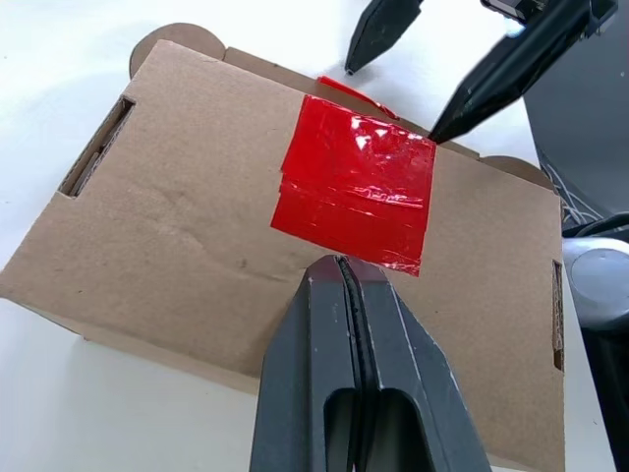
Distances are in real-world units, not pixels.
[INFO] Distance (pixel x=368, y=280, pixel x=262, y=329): 3 centimetres
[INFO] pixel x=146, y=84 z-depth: 11 centimetres
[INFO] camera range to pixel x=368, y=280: 8 centimetres
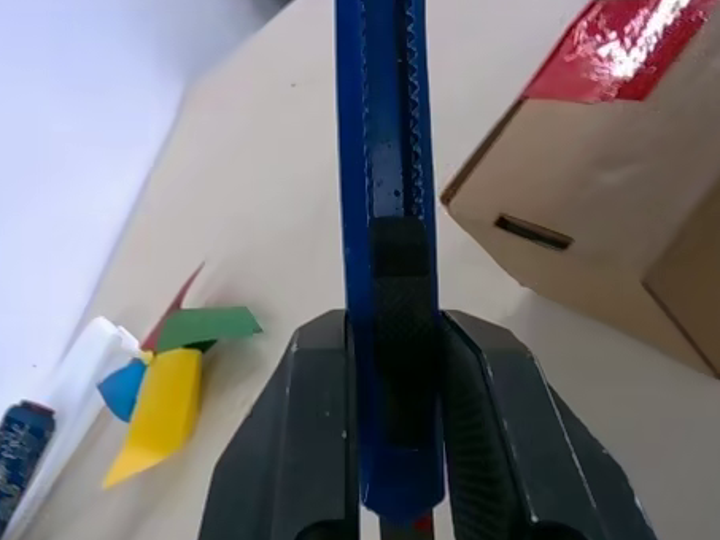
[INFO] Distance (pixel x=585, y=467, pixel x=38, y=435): 43 centimetres
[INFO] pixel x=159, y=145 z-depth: 81 centimetres
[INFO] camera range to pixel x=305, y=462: 6 centimetres
